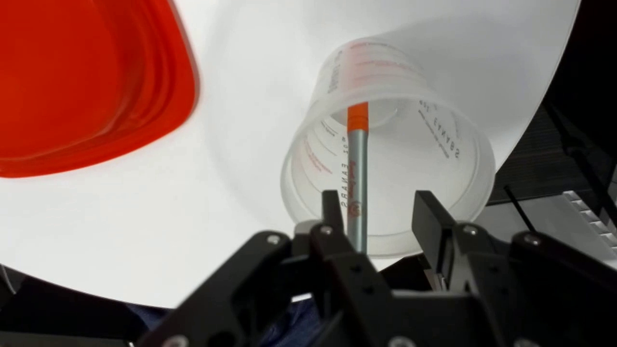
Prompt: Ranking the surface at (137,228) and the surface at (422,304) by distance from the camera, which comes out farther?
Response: The farther one is the surface at (137,228).

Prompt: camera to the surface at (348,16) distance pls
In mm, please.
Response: Maybe 213 mm.

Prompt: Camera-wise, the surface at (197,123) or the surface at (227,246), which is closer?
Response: The closer one is the surface at (197,123).

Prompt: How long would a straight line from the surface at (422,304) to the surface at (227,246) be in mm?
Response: Best guess: 282 mm.

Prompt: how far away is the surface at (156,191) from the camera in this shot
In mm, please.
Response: The camera is 308 mm from the surface at (156,191).

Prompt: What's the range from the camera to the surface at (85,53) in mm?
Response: Maybe 224 mm.

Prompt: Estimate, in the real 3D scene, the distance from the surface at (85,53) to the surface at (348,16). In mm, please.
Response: roughly 166 mm

